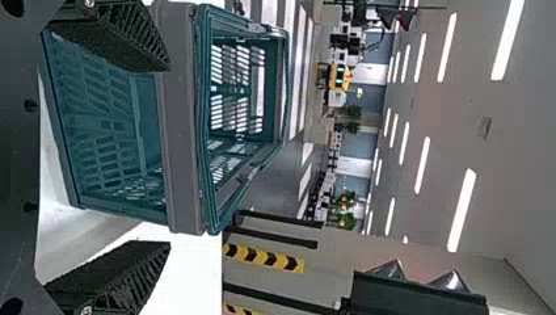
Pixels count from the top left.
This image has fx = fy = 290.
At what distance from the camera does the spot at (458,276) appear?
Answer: The range from the camera to the spot at (458,276) is 1.8 m.
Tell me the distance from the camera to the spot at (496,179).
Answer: The z-distance from the camera to the spot at (496,179) is 3.1 m.
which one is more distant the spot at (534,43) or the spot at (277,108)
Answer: Checking the spot at (534,43) against the spot at (277,108), the farther from the camera turns out to be the spot at (534,43).
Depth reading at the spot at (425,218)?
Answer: The scene depth at the spot at (425,218) is 5.3 m.
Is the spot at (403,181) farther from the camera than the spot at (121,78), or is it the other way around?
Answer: Of the spot at (403,181) and the spot at (121,78), the one sitting further away is the spot at (403,181).
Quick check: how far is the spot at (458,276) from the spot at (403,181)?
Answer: Straight-line distance, the spot at (458,276) to the spot at (403,181): 6.0 m.
